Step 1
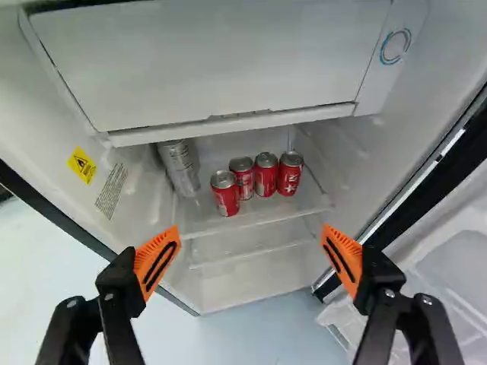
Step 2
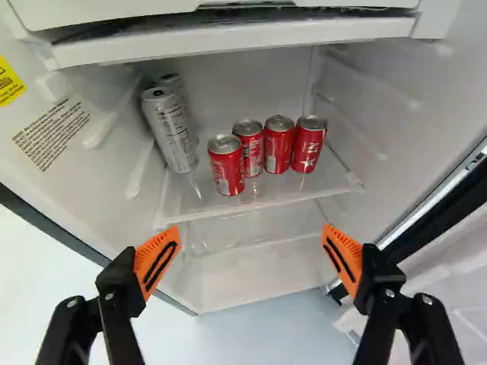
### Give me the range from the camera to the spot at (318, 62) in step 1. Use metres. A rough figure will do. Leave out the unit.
0.20

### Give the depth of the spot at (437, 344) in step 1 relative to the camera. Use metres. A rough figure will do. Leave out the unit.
0.08

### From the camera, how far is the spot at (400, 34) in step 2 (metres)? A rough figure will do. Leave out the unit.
0.18

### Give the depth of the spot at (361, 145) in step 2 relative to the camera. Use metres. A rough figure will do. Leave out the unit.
0.34

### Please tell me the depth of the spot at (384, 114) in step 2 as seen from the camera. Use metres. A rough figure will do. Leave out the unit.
0.28

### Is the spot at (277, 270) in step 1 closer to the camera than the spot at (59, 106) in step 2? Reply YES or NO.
NO

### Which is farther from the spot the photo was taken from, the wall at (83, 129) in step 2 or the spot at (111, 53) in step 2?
wall at (83, 129) in step 2

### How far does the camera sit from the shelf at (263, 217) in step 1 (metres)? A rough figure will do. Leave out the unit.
0.44

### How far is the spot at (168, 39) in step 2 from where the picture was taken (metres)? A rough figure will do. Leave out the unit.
0.15

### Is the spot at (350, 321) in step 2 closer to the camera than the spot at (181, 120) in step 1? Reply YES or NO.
NO

